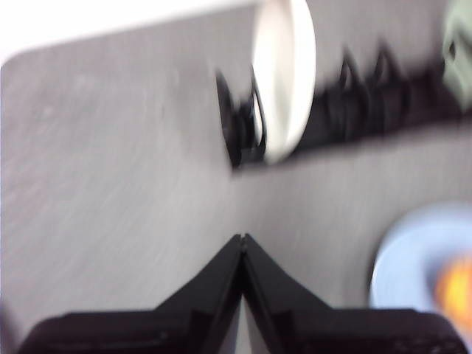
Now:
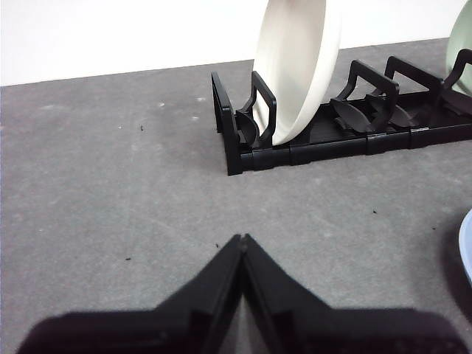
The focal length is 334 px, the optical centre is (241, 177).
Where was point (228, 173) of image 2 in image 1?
[232, 170]
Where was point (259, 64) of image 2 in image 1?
[260, 60]
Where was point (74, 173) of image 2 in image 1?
[115, 166]
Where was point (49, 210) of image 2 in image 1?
[104, 203]
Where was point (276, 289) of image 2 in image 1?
on the gripper
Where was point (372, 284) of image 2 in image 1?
[318, 277]
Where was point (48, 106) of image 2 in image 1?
[81, 80]
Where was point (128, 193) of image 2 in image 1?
[157, 189]
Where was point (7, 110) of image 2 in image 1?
[47, 85]
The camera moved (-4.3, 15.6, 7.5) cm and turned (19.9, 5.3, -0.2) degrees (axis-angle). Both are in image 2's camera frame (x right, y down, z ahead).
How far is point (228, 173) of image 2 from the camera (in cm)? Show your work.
Same point in image 1: (232, 170)
Lens distortion: small
With the camera's turn undone = (232, 170) rotated by (-19.9, -5.3, 0.2) degrees = (199, 290)
Shift in y = 290 - 173 = 117 px
Pixels from centre = 290 - 177 = 113 px
Depth = (focal length · move down - pixels from centre · move ahead) / shift = (334 · 15.6 - 113 · 7.5) / 117 = (5210.4 - 847.5) / 117 = 4362.9 / 117 = 37.3 cm
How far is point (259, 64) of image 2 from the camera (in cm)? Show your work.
Same point in image 1: (260, 60)
Lens distortion: small
With the camera's turn undone = (260, 60) rotated by (-19.9, -5.3, 0.2) degrees = (229, 181)
Shift in y = 181 - 64 = 117 px
Pixels from centre = 181 - 177 = 4 px
Depth = (focal length · move down - pixels from centre · move ahead) / shift = (334 · 15.6 - 4 · 7.5) / 117 = (5210.4 - 30) / 117 = 5180.4 / 117 = 44.3 cm
